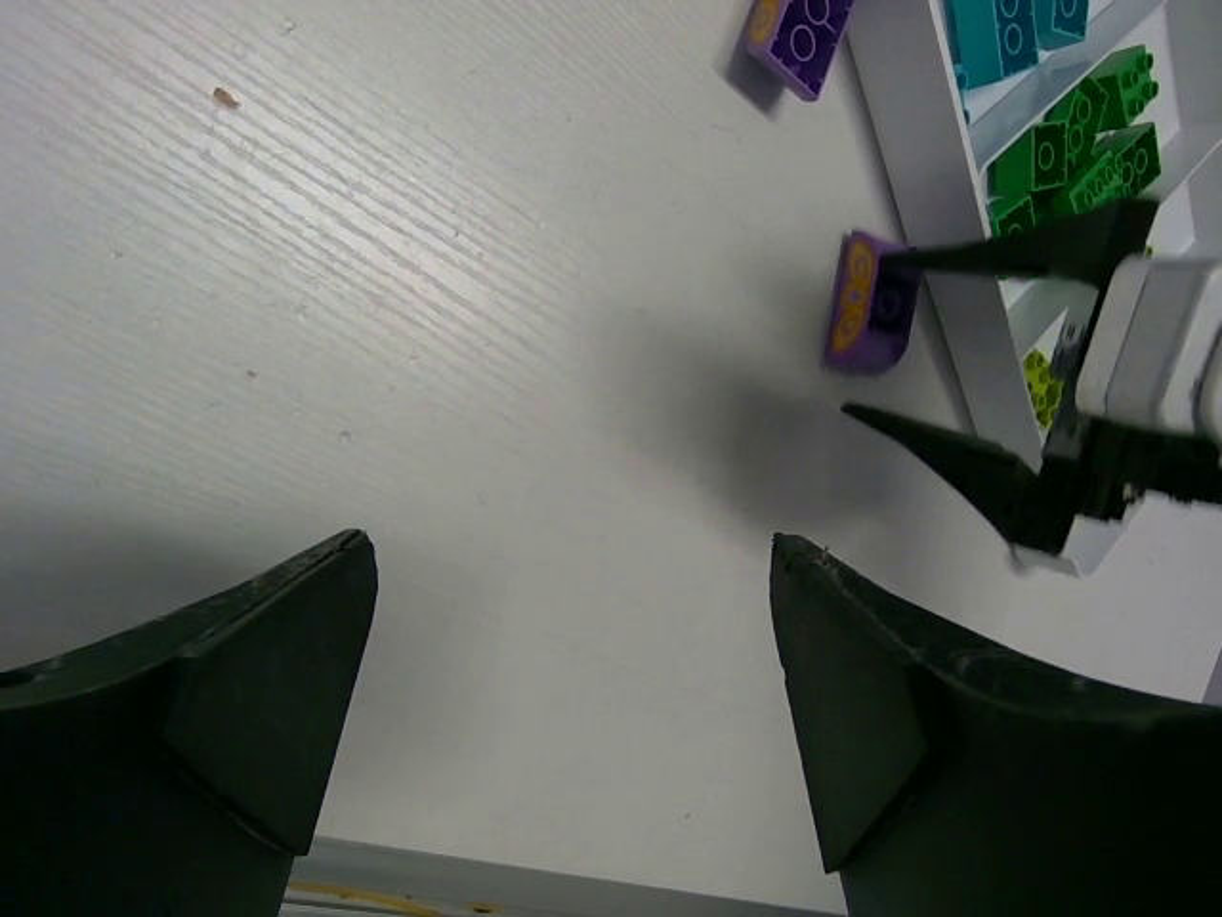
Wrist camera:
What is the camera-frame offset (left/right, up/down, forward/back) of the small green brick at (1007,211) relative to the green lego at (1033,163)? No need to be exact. Left by 14 mm, down by 24 mm and back by 1 mm.
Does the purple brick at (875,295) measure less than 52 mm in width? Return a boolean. True
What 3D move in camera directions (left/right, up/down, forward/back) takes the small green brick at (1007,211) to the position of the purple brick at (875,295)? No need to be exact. Left by 77 mm, down by 49 mm and back by 31 mm.
